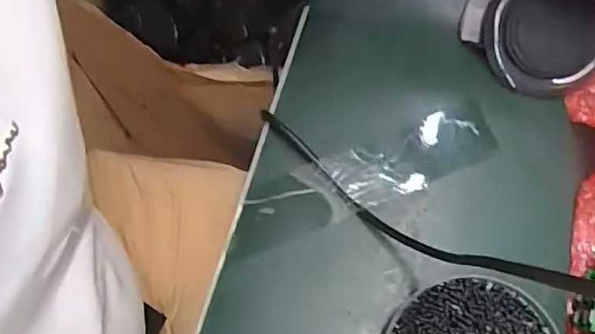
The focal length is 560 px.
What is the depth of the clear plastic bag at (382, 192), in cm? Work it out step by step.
Opposite edges: (270, 132), (491, 132)
Physical size: about 15.3 cm
Apparent size = 491 - 270 = 221 px
Distance from the camera = focal length * physical size / apparent size = 560 * 15.3 / 221 = 38.8 cm
